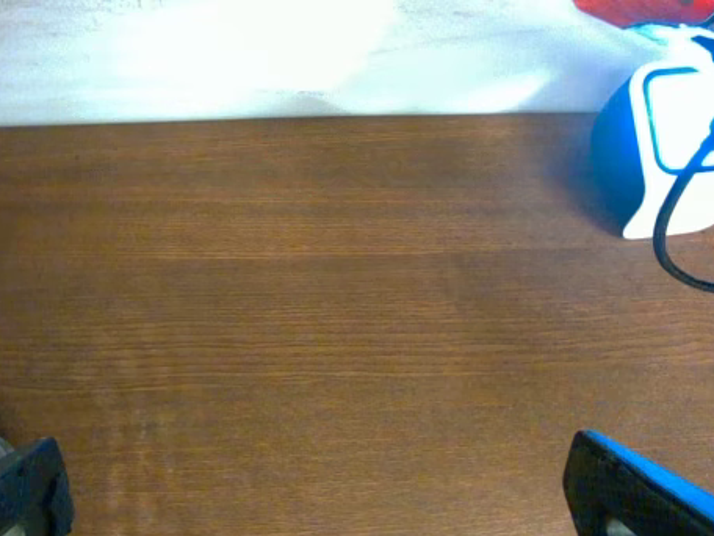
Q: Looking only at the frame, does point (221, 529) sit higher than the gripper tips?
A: no
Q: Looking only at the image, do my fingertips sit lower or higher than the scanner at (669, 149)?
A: lower
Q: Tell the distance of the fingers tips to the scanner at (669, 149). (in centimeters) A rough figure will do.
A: 42
